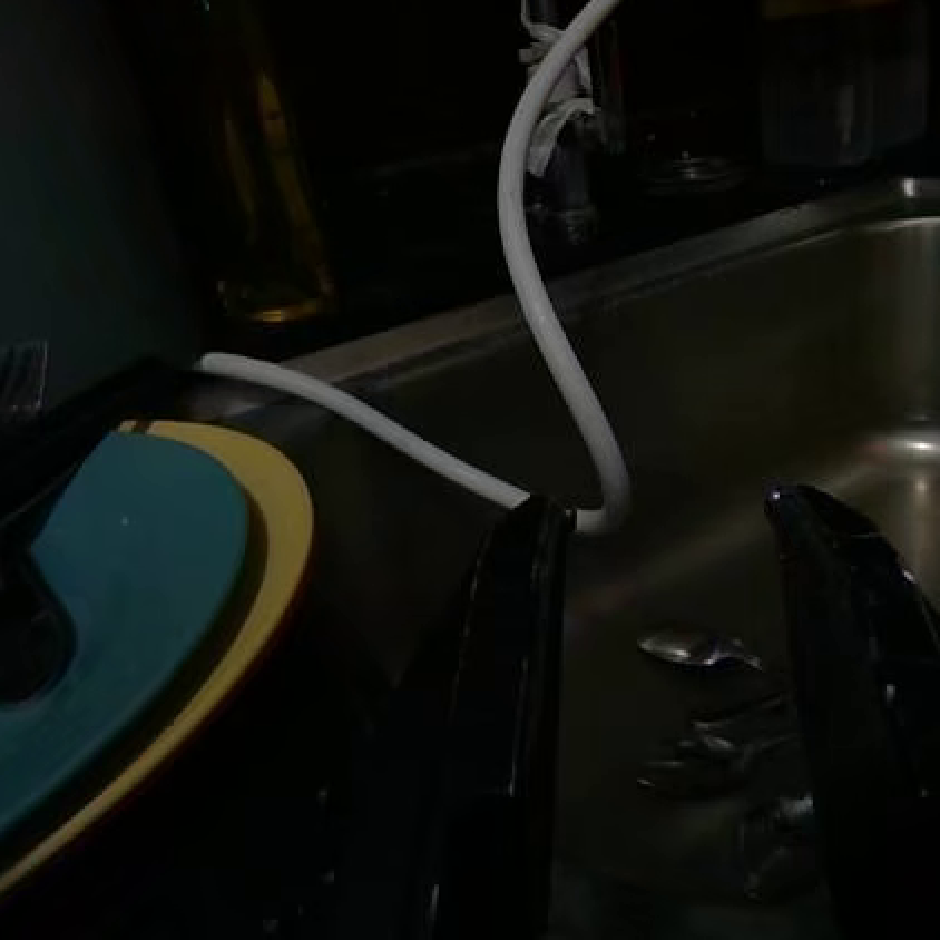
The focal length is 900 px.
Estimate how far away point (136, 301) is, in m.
0.391
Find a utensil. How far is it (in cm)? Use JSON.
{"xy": [678, 644], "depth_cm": 54.2}
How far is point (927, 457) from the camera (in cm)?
66.0
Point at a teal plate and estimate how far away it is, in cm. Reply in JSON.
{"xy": [139, 549], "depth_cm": 22.5}
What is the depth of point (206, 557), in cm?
20.6
